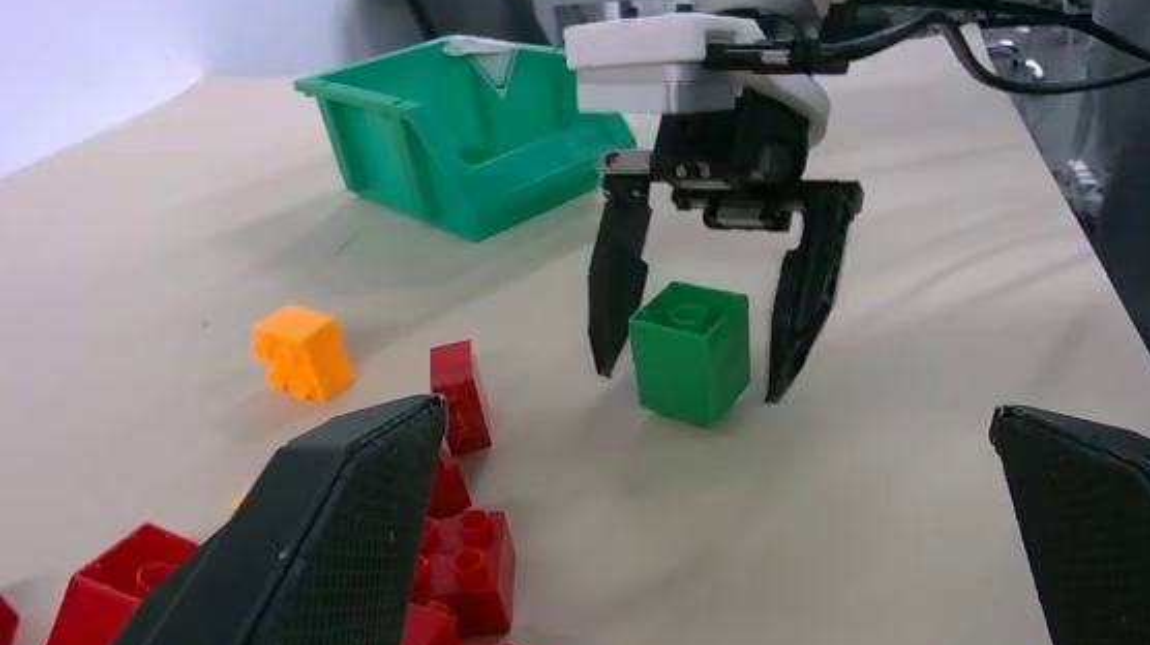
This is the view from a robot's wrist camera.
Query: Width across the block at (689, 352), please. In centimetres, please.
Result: Roughly 4.4 centimetres
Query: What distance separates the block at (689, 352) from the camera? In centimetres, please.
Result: Roughly 28.5 centimetres
